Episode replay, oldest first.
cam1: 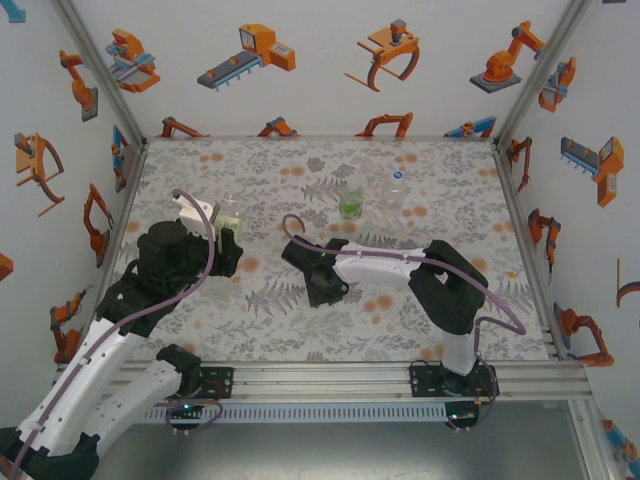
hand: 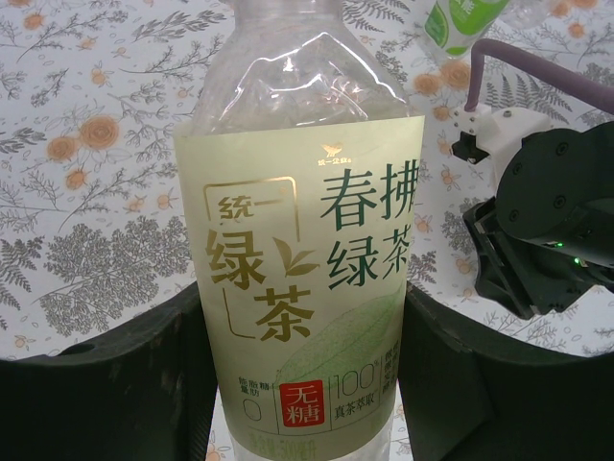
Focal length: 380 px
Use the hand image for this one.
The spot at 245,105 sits 85 millimetres from the camera.
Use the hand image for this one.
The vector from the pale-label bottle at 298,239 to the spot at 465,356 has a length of 41 millimetres.
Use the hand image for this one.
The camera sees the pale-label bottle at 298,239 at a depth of 86 millimetres.
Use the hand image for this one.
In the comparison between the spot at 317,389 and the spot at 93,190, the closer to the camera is the spot at 317,389.
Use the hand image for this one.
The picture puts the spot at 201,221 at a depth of 87 millimetres.
